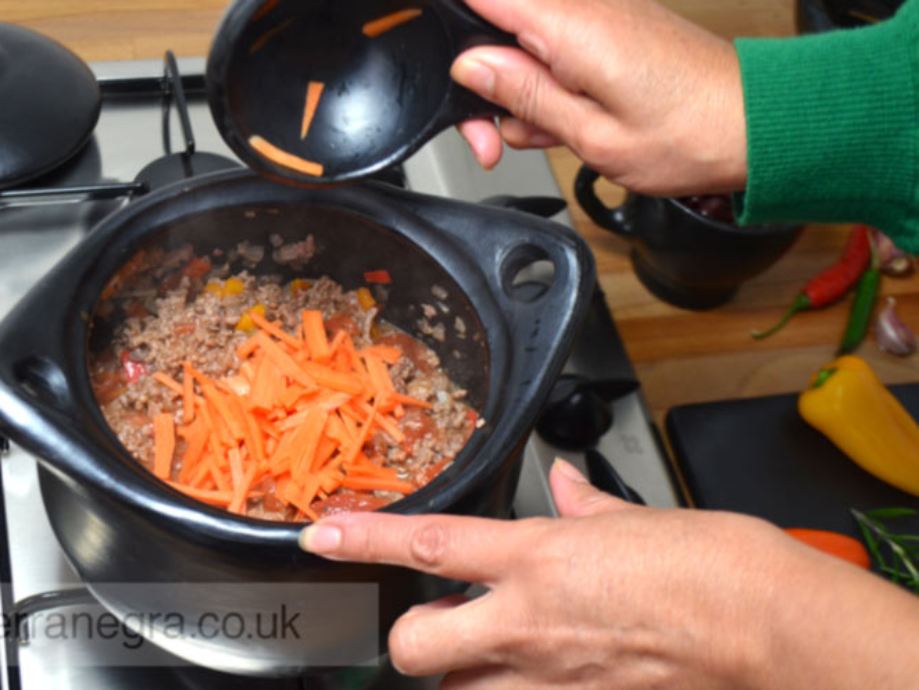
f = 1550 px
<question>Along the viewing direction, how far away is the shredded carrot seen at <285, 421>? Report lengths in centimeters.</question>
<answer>The shredded carrot seen at <285, 421> is at a depth of 69.0 cm.</answer>
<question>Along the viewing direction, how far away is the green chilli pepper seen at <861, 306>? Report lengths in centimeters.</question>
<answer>The green chilli pepper seen at <861, 306> is at a depth of 88.5 cm.</answer>
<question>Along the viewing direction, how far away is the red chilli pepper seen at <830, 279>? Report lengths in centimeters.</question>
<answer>The red chilli pepper seen at <830, 279> is at a depth of 88.8 cm.</answer>
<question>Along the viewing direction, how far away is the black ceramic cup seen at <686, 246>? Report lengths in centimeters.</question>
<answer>The black ceramic cup seen at <686, 246> is at a depth of 83.0 cm.</answer>
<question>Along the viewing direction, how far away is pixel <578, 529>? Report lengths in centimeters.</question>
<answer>Pixel <578, 529> is at a depth of 58.2 cm.</answer>
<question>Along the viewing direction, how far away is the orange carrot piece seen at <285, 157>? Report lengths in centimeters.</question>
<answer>The orange carrot piece seen at <285, 157> is at a depth of 63.7 cm.</answer>
